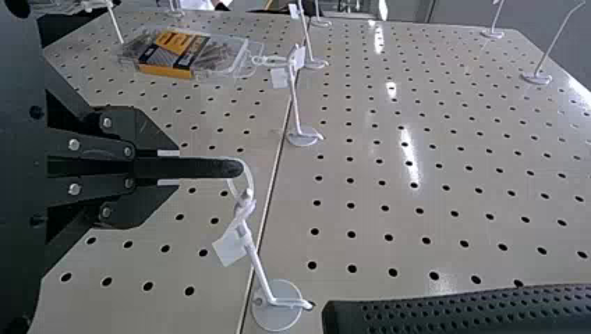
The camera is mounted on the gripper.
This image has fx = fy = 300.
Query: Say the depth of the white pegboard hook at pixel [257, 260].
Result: 16.6 cm.
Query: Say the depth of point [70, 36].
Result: 50.7 cm.
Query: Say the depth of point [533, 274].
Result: 21.6 cm.
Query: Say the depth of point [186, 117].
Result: 34.4 cm.
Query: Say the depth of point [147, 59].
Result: 24.4 cm.
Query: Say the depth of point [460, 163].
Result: 29.7 cm.
